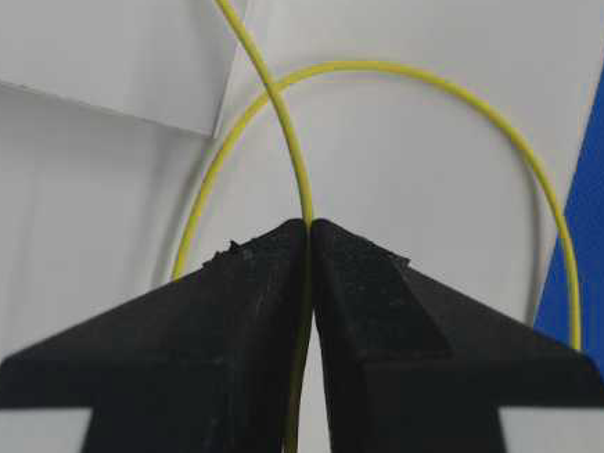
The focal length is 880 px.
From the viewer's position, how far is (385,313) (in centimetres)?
10.8

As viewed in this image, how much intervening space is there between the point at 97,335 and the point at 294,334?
51 millimetres

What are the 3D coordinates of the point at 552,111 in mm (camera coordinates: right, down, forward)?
(64, -30, 226)

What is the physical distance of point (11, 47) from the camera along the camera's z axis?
0.19 metres

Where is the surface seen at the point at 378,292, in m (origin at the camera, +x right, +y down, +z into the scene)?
(0.010, 0.009, 0.116)

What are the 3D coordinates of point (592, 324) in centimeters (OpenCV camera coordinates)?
(7.7, 2.6, 23.4)

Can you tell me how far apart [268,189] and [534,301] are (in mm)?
75

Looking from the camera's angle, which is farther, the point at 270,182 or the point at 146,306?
the point at 270,182

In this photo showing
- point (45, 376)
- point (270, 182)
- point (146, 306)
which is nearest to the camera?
point (45, 376)

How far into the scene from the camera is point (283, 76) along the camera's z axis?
0.22m

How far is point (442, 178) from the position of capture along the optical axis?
0.23 metres

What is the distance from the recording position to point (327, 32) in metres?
0.22

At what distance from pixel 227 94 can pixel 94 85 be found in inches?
1.33

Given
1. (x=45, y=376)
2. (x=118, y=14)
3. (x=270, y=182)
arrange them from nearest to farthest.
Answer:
1. (x=45, y=376)
2. (x=118, y=14)
3. (x=270, y=182)

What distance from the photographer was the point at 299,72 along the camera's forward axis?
8.41 inches

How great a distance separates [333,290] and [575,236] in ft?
0.43

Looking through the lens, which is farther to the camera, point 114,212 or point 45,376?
point 114,212

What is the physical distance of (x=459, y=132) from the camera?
0.735ft

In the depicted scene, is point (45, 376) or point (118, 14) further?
point (118, 14)

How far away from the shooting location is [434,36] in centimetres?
22.1

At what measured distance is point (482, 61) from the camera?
0.22 metres
